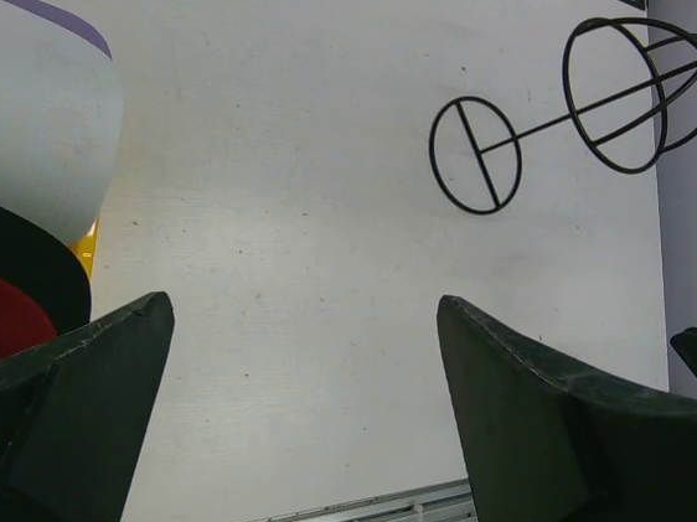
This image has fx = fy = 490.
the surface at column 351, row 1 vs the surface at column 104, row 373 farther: the surface at column 351, row 1
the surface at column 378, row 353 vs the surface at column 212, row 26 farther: the surface at column 378, row 353
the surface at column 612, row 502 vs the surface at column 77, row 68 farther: the surface at column 77, row 68
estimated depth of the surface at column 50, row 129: 11 inches
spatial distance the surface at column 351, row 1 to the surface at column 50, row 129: 14 inches
